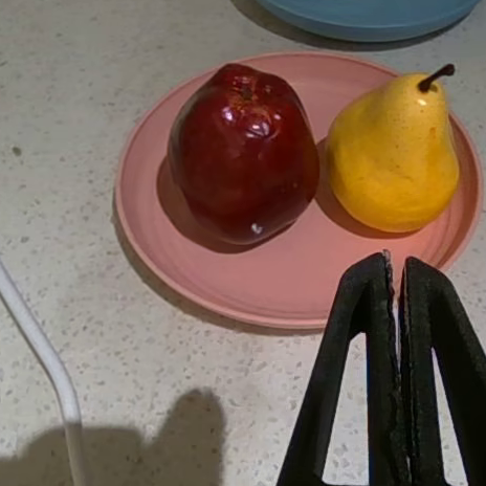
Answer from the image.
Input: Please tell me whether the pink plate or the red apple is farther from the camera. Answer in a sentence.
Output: Ranking the pink plate and the red apple by depth, the farther comes out as the pink plate.
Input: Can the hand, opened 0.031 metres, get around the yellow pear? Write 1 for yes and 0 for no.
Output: 0
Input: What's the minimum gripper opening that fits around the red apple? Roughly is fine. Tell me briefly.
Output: The true width of the red apple is 0.07 metres.
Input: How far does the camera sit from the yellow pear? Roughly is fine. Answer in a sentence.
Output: The range from the camera to the yellow pear is 0.33 metres.
